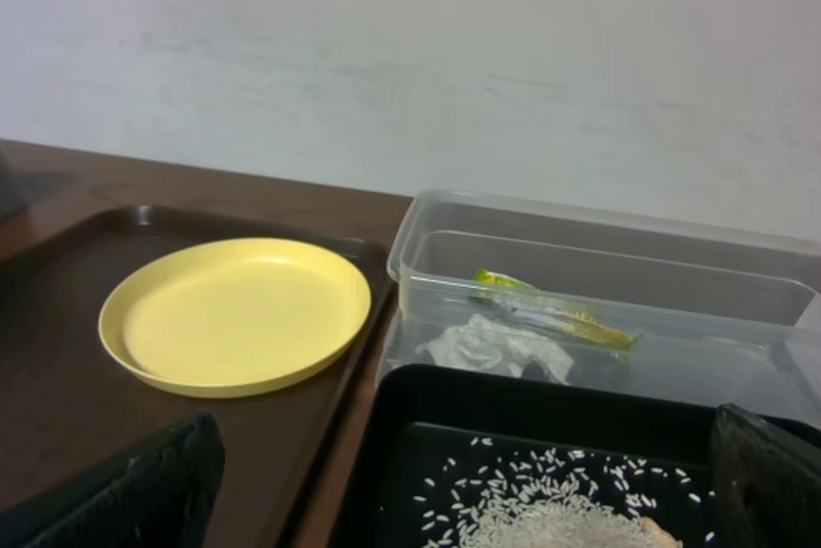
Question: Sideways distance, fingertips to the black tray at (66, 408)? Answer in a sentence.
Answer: The lateral move that lines the hand up with the black tray at (66, 408) is 23.3 centimetres left.

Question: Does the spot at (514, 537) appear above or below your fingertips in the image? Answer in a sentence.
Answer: The spot at (514, 537) appears below the fingertips in the image.

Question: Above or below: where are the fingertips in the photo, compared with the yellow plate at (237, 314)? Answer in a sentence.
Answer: In the photo, the fingertips are below the yellow plate at (237, 314).

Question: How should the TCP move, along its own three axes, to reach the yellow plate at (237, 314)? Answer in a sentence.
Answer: The fingertips will meet the yellow plate at (237, 314) after a gripper-frame move of 16.8 centimetres left, 11.5 centimetres down and 25.7 centimetres forward.

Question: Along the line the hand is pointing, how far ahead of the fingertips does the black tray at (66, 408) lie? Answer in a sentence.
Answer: The forward distance from the fingertips along the approach axis to the black tray at (66, 408) is 15.8 centimetres.

